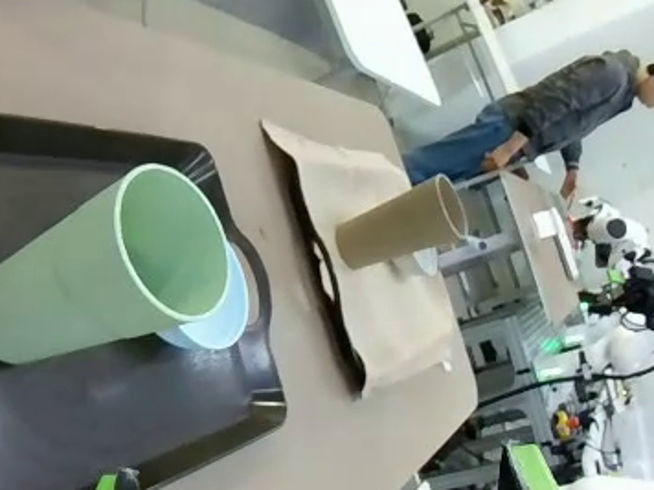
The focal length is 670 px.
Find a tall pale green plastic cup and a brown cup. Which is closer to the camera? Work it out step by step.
Tall pale green plastic cup: pixel (87, 292), depth ≈ 33.0 cm
Brown cup: pixel (423, 219), depth ≈ 80.2 cm
Depths: 33.0 < 80.2
Closer: tall pale green plastic cup
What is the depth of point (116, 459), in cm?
46.3
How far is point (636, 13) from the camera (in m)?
3.53
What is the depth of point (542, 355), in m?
2.57
